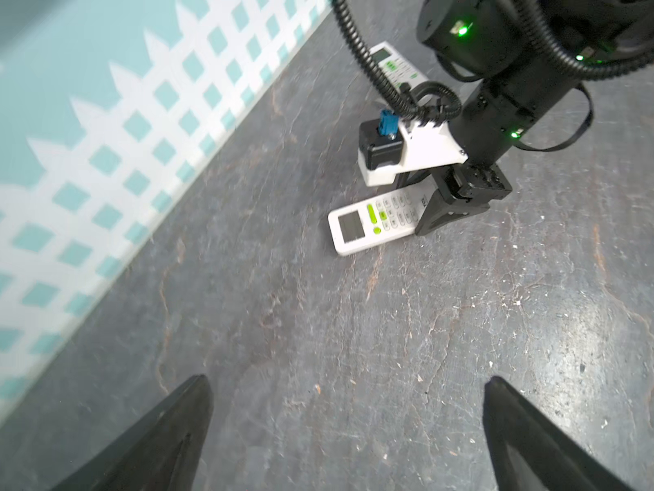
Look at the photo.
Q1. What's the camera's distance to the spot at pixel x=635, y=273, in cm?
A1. 28.1 cm

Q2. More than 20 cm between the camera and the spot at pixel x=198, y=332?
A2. Yes

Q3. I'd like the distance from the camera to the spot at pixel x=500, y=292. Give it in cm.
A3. 30.5 cm

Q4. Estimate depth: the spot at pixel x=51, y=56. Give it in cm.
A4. 31.1 cm

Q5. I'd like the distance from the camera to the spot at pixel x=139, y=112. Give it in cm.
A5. 39.9 cm

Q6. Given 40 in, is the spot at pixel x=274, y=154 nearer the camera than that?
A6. Yes

